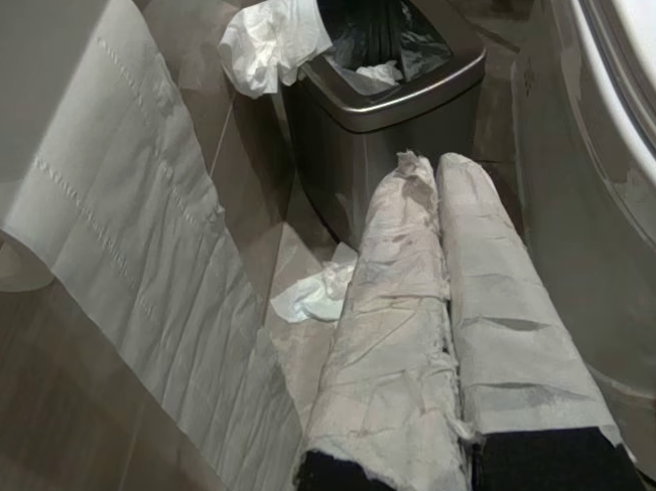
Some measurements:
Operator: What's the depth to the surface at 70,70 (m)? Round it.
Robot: The surface at 70,70 sits about 0.21 m away.
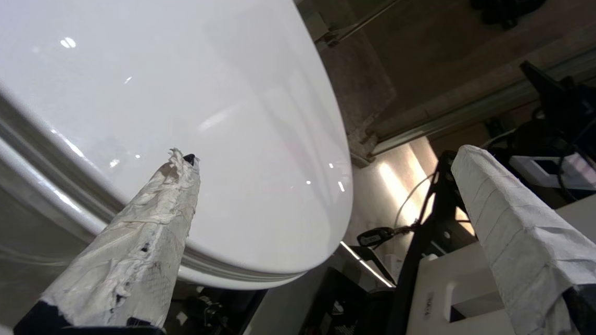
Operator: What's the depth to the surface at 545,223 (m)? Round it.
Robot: The surface at 545,223 sits about 0.09 m away.
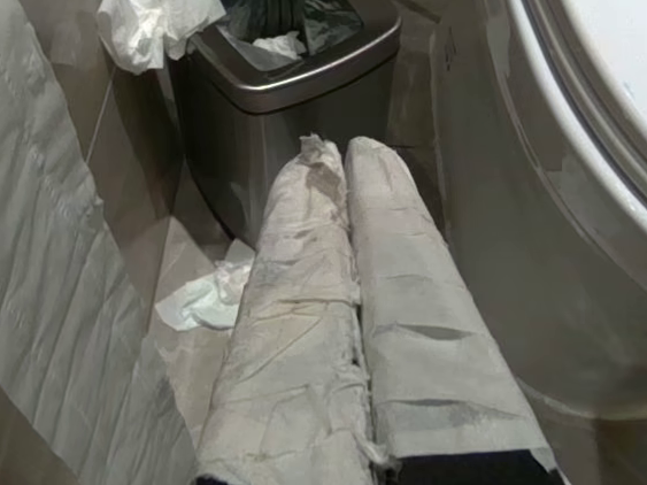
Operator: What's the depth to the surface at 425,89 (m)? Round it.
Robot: The surface at 425,89 sits about 1.04 m away.
